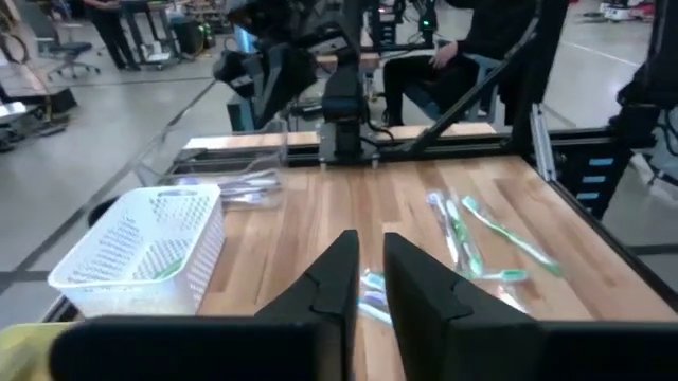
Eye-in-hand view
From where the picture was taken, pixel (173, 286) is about 37.0 cm away.
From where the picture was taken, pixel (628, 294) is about 41.1 cm away.
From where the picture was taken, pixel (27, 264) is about 179.0 cm away.
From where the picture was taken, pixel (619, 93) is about 72.0 cm away.
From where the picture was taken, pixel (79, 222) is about 207.7 cm away.
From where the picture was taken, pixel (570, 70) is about 403.8 cm away.
